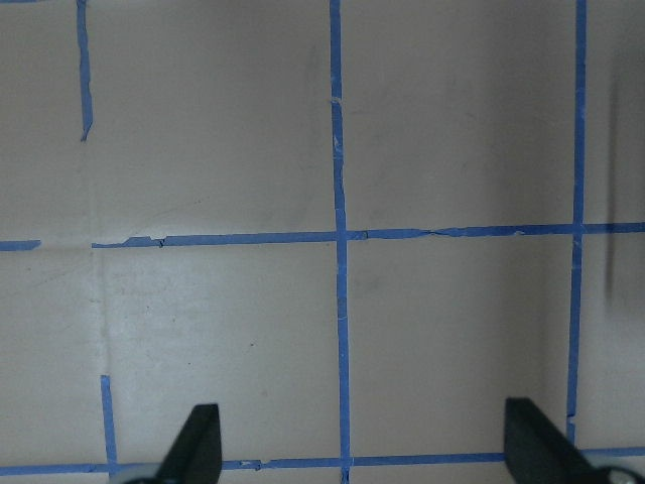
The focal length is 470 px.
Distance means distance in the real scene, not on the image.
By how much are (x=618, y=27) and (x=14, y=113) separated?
593 mm

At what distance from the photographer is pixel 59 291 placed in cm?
47.4

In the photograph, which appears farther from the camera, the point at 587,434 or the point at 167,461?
the point at 587,434

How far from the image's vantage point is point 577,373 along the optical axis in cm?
48.3

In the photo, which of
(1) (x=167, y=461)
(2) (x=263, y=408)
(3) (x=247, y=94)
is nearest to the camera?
(1) (x=167, y=461)

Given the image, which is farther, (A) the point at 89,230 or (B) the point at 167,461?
(A) the point at 89,230

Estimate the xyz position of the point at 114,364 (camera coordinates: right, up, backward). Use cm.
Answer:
(-21.6, -12.6, -48.2)

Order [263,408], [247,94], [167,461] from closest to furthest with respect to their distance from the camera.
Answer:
1. [167,461]
2. [247,94]
3. [263,408]

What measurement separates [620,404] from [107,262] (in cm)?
54.8

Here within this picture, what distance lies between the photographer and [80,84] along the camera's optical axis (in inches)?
17.89

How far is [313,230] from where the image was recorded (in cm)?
46.8

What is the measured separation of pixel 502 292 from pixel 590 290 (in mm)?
89

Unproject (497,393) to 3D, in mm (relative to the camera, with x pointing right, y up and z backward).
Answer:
(179, -157, -485)

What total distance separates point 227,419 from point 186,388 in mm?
53

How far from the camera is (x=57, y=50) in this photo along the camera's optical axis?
45.1 centimetres

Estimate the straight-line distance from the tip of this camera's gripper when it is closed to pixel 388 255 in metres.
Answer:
0.318

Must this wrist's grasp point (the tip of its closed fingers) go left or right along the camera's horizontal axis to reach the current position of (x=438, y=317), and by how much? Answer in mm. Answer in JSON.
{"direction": "right", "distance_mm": 104}

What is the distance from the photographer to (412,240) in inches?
18.47

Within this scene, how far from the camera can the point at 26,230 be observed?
468mm

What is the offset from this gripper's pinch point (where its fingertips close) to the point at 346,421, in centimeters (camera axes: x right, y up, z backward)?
(1.1, -12.9, -32.8)

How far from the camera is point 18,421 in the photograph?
1.601 ft

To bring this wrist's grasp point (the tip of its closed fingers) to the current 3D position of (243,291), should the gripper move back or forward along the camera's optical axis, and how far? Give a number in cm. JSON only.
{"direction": "forward", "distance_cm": 31.4}

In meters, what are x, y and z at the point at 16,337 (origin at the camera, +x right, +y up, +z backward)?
(-0.316, -0.098, -0.479)

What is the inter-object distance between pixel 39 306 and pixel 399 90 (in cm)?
42.1

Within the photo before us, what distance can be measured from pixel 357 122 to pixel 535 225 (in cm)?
20.5

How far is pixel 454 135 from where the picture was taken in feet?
1.506
